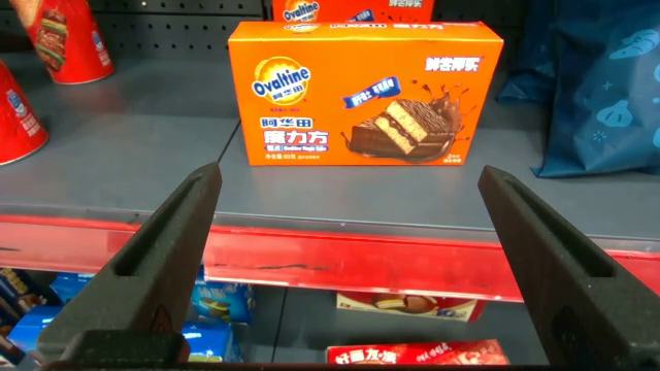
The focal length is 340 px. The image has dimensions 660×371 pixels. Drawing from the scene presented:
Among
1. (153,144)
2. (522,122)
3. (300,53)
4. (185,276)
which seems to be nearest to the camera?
(185,276)

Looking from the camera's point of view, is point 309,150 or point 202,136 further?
point 202,136

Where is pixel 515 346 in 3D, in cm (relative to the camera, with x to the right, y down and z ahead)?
(33.0, 28.7, 59.4)

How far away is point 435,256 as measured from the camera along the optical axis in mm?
232

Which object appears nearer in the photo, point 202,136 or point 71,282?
point 202,136

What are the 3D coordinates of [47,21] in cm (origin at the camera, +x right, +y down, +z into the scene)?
(-30.4, -17.8, 36.0)

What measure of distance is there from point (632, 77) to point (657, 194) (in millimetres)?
94

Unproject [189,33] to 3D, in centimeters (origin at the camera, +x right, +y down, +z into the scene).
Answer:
(-18.7, -20.3, 44.7)

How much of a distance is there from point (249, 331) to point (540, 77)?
1.939ft

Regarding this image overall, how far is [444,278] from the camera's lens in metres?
0.24

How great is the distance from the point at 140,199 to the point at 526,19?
46.1 cm

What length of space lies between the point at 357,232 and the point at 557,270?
161mm

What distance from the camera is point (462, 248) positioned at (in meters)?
0.23

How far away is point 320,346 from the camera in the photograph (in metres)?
0.59

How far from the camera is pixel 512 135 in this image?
336mm

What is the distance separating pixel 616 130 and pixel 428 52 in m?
0.16

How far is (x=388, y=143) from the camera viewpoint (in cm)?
27.7

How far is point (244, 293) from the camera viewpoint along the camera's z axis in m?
0.58

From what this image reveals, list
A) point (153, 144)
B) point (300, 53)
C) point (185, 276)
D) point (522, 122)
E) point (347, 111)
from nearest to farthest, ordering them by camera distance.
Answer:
point (185, 276), point (300, 53), point (347, 111), point (153, 144), point (522, 122)

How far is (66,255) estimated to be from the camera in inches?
9.58

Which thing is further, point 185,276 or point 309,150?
point 309,150

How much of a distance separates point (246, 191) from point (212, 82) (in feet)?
0.70

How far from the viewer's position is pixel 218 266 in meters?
0.25
